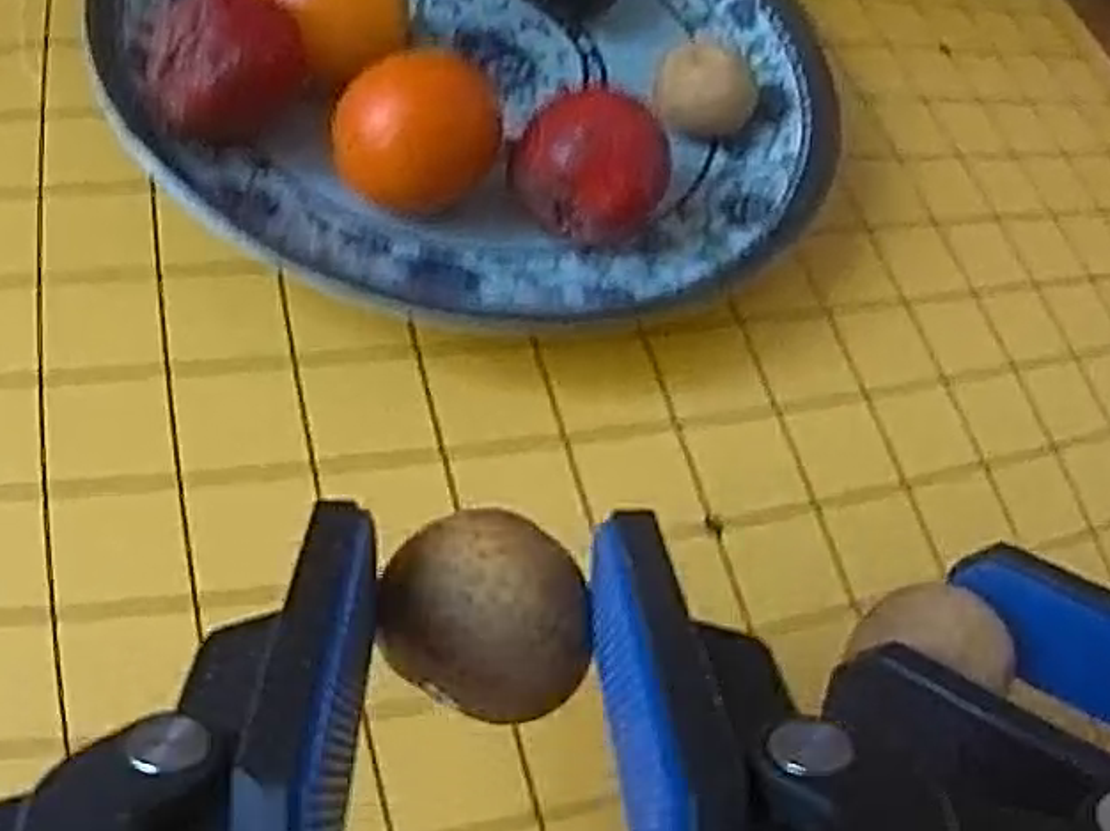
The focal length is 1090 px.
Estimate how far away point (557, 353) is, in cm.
21.2
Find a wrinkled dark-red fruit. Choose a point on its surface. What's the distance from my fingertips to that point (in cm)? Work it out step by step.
Where the fingertips would meet: at (469, 538), depth ≈ 13.1 cm
Wrinkled dark-red fruit: at (591, 163), depth ≈ 20.3 cm
Ahead = object depth − fingertip depth = 20.3 − 13.1 = 7.2 cm
Right of the fingertips ≈ 2.3 cm
Down from the fingertips ≈ -5.2 cm
Straight-line distance = √(ahead² + right² + down²) = √(7.2² + 2.3² + (-5.2)²) = 9.2 cm
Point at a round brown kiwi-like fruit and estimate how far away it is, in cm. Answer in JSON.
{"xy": [483, 596], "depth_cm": 11.8}
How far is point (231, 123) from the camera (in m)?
0.204
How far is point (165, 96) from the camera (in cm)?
20.1
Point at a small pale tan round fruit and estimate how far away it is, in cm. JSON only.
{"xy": [956, 628], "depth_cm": 12.9}
